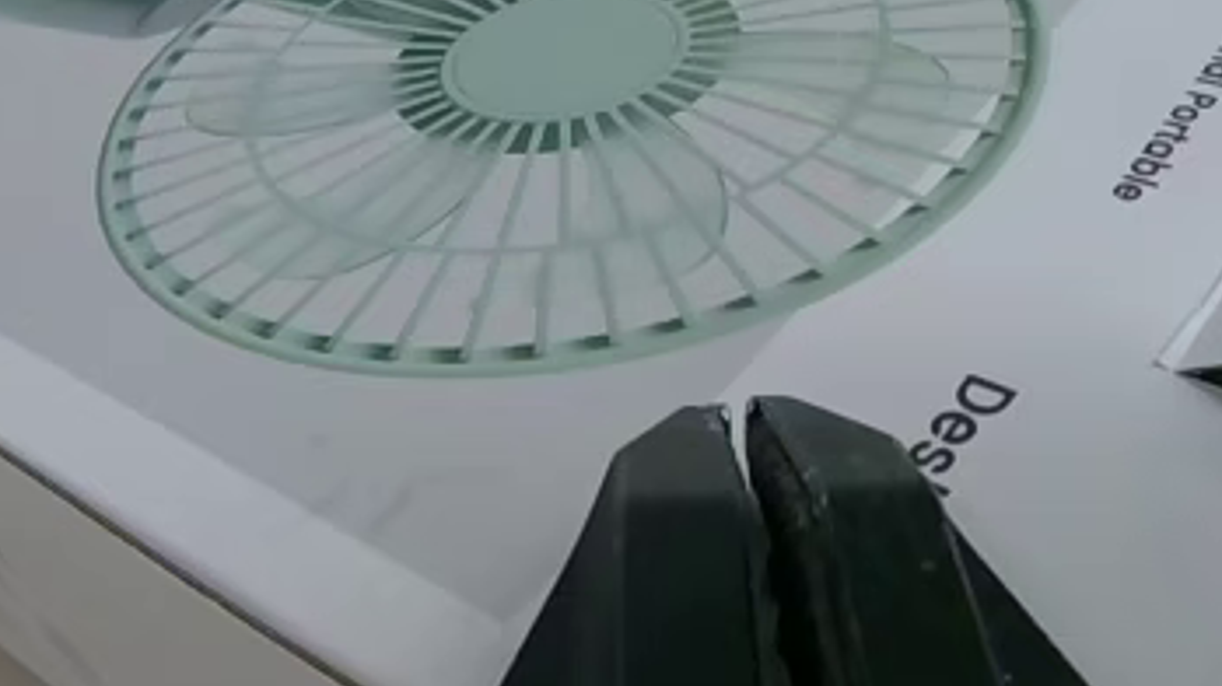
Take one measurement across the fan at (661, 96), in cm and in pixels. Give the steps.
Physical span ≈ 10.2 cm
Opposite edges: (104, 208), (1038, 21)
Span in pixels = √((1038 - 104)² + (208 - 21)²) = 953 px
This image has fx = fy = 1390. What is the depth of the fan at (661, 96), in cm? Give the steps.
Depth = focal length × physical span / span in pixels = 1390 × 10.2 / 953 = 14.9 cm
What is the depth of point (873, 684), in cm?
6.5
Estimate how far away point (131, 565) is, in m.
0.119
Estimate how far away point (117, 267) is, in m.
0.139
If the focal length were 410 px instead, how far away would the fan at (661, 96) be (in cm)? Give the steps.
Depth = focal length × physical span / span in pixels = 410 × 10.2 / 953 = 4.4 cm
